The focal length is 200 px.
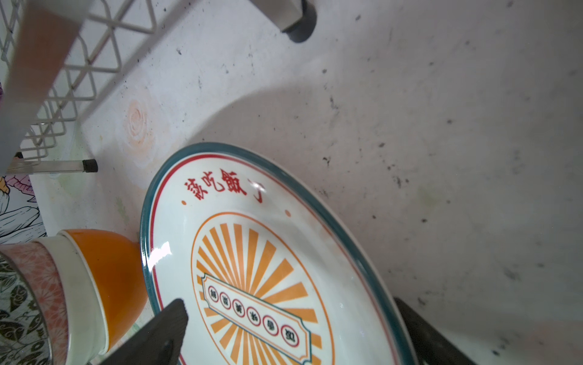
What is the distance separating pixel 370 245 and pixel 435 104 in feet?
0.21

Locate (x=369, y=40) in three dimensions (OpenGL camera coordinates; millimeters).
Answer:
(36, 62, -88)

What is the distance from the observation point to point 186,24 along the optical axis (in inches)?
5.50

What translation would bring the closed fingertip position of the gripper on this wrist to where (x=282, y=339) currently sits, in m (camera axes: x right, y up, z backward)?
(-0.001, -0.031, -0.028)

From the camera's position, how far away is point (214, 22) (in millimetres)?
127

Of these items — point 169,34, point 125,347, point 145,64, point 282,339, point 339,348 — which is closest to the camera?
point 125,347

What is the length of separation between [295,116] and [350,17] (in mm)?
46

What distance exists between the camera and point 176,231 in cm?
15.8

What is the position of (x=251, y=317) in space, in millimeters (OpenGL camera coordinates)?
(-23, -77, -136)

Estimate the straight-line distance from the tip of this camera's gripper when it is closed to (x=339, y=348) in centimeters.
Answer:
3.4

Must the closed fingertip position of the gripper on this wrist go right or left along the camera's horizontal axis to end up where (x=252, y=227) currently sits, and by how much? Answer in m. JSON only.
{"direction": "left", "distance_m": 0.018}

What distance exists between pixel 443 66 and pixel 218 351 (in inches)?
8.67

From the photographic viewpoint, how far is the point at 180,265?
6.62 inches

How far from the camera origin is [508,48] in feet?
0.23

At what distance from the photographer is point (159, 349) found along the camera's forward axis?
0.240ft

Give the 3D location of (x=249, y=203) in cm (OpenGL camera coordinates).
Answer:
(-2.0, -0.5, -11.2)

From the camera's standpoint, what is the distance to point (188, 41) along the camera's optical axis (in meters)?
0.14

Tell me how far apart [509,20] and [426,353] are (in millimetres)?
106

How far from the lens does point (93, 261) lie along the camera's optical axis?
0.17 m

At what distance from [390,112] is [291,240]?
0.07 m

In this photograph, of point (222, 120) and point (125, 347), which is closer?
point (125, 347)

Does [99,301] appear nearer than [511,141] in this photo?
No

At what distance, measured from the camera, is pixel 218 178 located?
116mm

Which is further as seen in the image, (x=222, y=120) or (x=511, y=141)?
(x=222, y=120)

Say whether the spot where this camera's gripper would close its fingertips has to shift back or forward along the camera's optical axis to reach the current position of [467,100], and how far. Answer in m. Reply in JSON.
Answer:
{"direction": "back", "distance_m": 0.018}

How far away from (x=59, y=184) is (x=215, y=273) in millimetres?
423

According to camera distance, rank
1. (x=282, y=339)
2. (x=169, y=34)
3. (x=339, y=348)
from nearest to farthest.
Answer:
(x=339, y=348) → (x=282, y=339) → (x=169, y=34)
